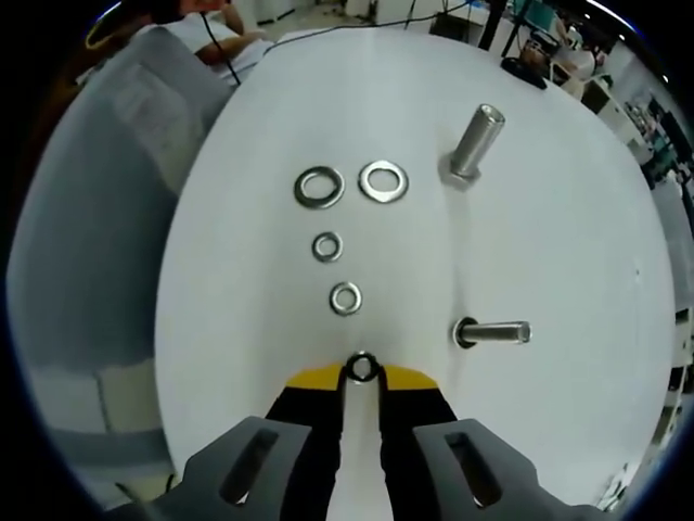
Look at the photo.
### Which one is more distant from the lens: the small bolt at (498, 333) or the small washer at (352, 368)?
small washer

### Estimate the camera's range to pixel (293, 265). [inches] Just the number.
5.4

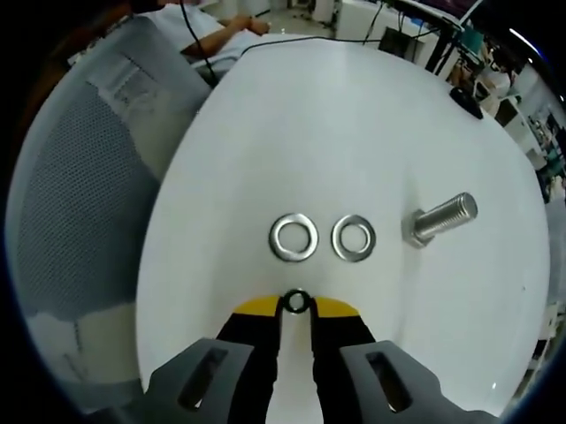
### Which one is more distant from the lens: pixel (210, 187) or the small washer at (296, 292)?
pixel (210, 187)

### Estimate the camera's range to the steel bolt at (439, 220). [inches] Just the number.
3.8

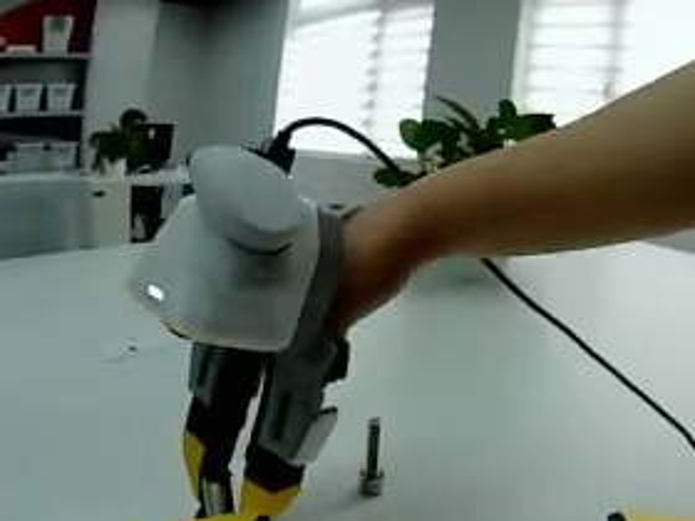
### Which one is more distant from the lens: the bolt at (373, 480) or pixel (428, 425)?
pixel (428, 425)

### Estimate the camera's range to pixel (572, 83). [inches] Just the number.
91.8

